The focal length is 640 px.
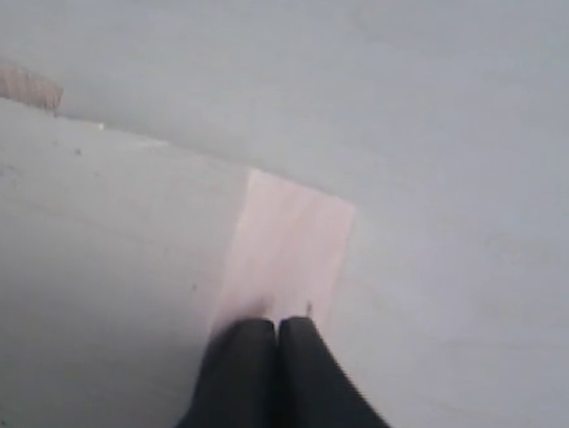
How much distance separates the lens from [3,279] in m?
0.127

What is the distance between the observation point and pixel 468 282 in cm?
17.4

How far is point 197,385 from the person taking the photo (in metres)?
0.112

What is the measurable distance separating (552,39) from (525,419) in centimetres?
9.9

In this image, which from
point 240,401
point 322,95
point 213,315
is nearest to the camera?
point 240,401

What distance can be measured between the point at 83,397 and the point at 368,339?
0.088 metres

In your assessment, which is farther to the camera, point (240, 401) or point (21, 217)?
point (21, 217)

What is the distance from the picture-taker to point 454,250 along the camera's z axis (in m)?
0.176

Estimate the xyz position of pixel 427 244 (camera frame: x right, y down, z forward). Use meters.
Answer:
(0.039, 0.008, 0.178)

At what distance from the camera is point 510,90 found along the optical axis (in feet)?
0.572

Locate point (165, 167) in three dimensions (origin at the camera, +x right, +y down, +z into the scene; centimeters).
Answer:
(-2.2, -0.9, 11.7)

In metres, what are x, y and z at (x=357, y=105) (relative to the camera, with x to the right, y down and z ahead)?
(0.021, -0.032, 0.188)

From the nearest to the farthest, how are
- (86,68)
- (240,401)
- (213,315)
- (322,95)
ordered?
(240,401) < (213,315) < (322,95) < (86,68)

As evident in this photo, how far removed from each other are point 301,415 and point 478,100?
120 millimetres

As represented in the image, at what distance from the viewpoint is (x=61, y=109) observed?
0.224 meters

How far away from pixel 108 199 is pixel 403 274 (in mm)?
91

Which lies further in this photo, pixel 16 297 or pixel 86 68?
pixel 86 68

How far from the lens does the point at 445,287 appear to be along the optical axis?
17.6 centimetres

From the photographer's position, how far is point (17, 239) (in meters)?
0.127

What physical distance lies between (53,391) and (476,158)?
0.120m

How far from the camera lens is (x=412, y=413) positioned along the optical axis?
6.95 inches
